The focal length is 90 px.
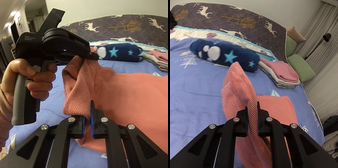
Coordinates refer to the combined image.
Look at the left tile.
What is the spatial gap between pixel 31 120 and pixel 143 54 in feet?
2.053

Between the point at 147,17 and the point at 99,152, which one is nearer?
the point at 99,152

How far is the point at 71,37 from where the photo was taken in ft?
0.360

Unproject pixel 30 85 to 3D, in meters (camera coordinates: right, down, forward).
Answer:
(-0.074, 0.003, 0.104)

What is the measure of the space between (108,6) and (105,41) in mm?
717

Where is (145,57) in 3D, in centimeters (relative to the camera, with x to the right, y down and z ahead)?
(36.6, -15.0, 40.9)

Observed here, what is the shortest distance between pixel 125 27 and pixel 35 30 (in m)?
3.791

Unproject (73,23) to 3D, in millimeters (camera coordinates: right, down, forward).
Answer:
(-190, -1029, 1232)

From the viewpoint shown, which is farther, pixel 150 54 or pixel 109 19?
pixel 109 19

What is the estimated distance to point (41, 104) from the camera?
274 mm

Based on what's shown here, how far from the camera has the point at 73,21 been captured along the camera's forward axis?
1.294m

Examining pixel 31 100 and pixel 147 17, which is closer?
pixel 31 100

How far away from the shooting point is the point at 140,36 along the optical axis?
754 mm

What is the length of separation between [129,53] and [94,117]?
374mm

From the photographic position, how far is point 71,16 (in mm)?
1250

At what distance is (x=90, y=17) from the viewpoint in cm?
112.8

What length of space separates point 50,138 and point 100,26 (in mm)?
1307

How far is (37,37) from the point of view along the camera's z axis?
8.6 cm

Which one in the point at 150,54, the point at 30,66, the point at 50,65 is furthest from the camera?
the point at 150,54

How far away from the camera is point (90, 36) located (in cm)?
106.9

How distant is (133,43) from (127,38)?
0.125 meters

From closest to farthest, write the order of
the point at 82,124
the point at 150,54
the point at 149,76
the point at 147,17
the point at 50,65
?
the point at 82,124 → the point at 50,65 → the point at 149,76 → the point at 150,54 → the point at 147,17

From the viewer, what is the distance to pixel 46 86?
123mm
